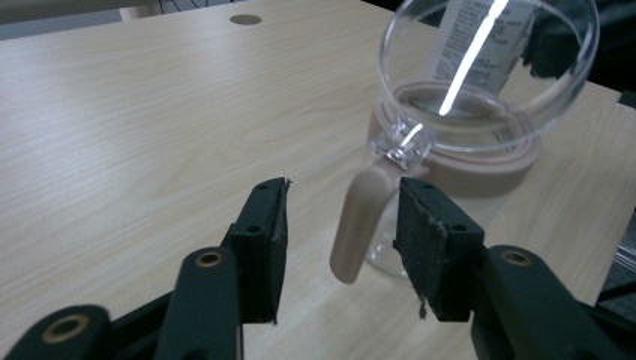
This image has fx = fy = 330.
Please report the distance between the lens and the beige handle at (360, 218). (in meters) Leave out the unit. 0.137
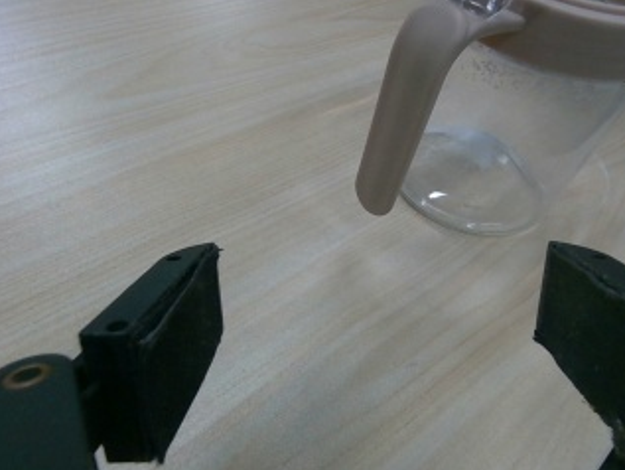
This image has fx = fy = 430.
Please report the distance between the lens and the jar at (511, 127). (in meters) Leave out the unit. 0.138
